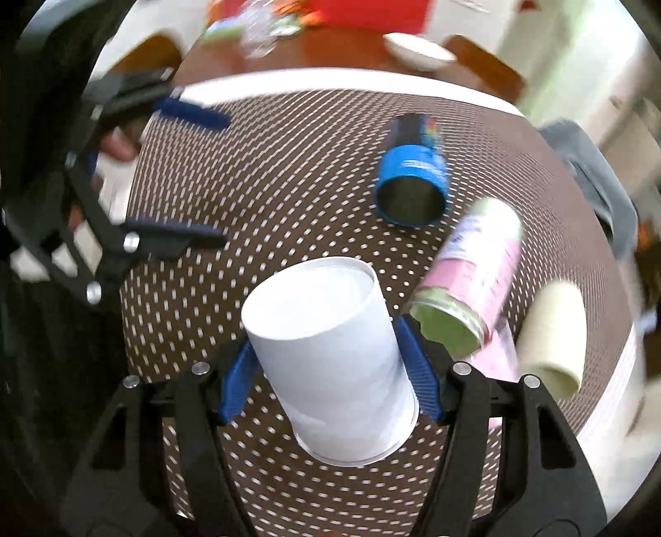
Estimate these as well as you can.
Please determine how far apart the point at (374, 166) and the dotted table at (289, 165) are.
0.088 m
Please determine how far apart the point at (249, 286) and the point at (546, 210) are.
0.413 m
Please determine how far apart the point at (269, 217) and the point at (510, 148) are.
0.420 m
Please determine how far apart the point at (331, 205) and the point at (279, 41) are.
0.515 m
What depth would a depth sensor at the camera report for the point at (269, 217)?
0.209 m
